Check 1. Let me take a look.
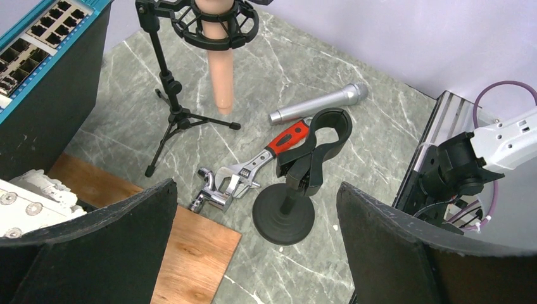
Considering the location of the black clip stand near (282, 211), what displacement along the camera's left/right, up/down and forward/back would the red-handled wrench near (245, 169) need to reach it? 6.7 cm right, then 7.0 cm down, then 4.4 cm back.
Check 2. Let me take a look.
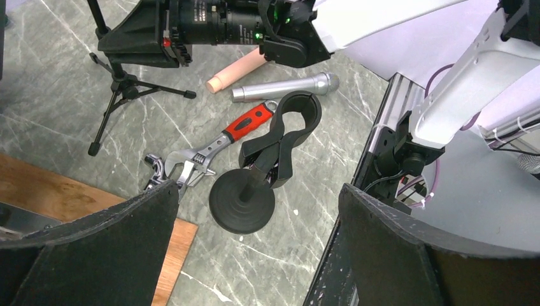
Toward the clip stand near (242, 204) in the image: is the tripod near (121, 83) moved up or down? Down.
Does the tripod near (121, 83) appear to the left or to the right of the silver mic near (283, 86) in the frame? Left.
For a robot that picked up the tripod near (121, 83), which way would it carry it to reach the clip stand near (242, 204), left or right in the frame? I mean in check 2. Right.
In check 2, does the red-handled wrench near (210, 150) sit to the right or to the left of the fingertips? Left.
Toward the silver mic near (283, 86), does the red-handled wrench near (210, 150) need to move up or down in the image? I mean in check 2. Up.
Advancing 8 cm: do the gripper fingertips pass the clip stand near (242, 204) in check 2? No.
